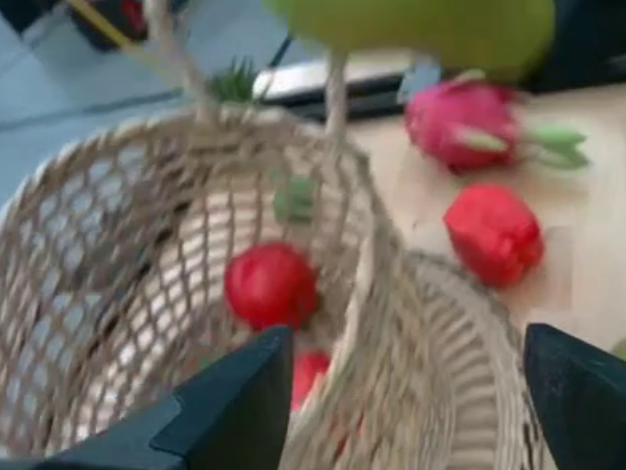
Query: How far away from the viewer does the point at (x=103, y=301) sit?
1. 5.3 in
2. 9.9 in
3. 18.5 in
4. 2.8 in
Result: 3
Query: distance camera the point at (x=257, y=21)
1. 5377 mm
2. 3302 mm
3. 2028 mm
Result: 2
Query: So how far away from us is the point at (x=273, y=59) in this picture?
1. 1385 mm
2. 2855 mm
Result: 2
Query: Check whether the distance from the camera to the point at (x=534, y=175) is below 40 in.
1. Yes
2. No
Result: 1
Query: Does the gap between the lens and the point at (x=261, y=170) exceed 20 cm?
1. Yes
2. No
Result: 1
